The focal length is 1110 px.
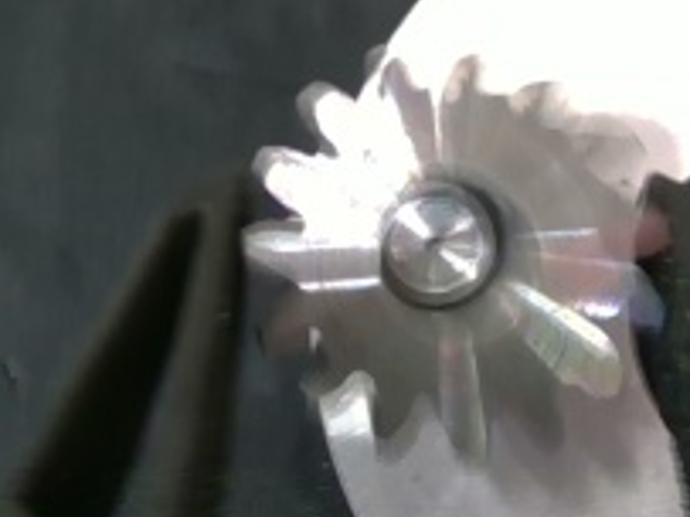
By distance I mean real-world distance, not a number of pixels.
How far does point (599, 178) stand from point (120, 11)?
0.079 m

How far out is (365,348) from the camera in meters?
0.113

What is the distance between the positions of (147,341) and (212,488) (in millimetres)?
16

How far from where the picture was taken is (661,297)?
0.371ft

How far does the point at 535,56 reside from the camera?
150 mm

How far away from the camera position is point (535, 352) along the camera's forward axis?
11.3cm

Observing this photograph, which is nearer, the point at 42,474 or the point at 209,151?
the point at 42,474

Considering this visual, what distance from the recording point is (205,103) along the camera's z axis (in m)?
0.159

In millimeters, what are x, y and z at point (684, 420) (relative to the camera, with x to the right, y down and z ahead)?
(33, 16, 108)

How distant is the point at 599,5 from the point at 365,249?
0.060m

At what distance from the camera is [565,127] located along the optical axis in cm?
11.4

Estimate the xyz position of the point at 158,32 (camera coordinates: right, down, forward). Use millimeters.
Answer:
(-27, -33, 159)

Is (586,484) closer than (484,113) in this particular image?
No

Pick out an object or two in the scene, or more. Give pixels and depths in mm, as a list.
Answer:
- planetary gear (436, 270): 116 mm

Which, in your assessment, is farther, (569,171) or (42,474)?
(569,171)

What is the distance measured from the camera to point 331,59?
0.158m

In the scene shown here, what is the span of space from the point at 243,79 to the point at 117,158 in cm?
2.1

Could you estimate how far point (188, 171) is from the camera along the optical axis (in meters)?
0.159
